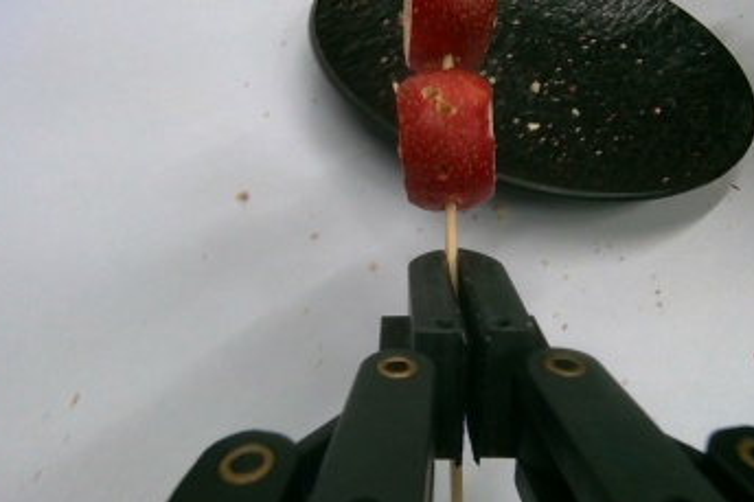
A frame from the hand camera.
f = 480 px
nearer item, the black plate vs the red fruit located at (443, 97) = red fruit
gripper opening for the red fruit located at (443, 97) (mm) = 18
